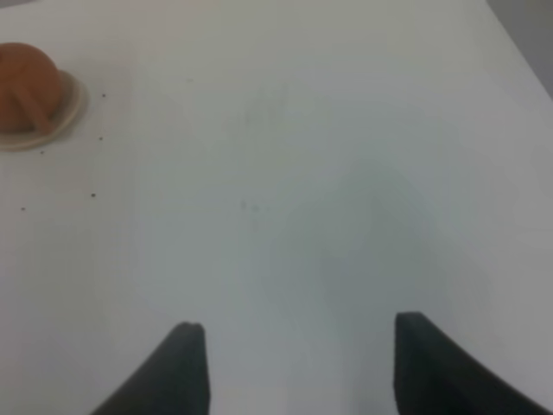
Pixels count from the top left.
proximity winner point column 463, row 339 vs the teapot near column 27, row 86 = point column 463, row 339
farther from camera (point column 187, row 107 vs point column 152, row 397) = point column 187, row 107
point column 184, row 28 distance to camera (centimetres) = 59.7
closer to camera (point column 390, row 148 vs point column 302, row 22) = point column 390, row 148
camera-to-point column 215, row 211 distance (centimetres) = 43.2
